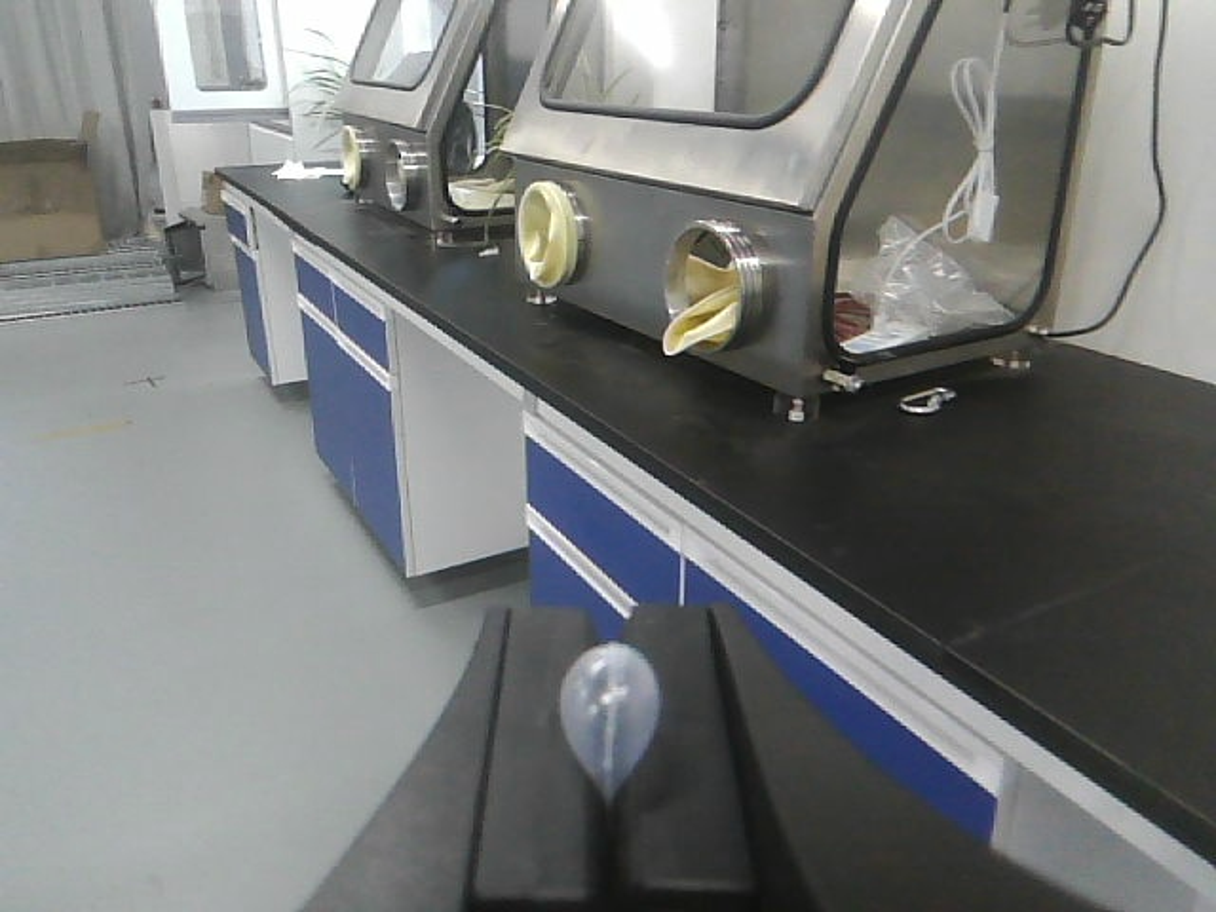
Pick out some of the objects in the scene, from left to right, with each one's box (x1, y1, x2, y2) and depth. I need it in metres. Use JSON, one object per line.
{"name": "blue and white cabinet", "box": [222, 188, 308, 386], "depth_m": 3.030}
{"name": "blue and white cabinet", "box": [294, 238, 526, 576], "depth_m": 1.918}
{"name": "metal glove box", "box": [504, 0, 1092, 397], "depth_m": 0.938}
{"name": "blue and white cabinet", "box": [524, 403, 1216, 912], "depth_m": 1.117}
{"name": "clear plastic bag", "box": [844, 217, 1015, 353], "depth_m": 1.115}
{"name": "white coiled cable", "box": [885, 11, 1009, 283], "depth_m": 1.109}
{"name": "small metal clamp", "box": [899, 386, 958, 416], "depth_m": 1.084}

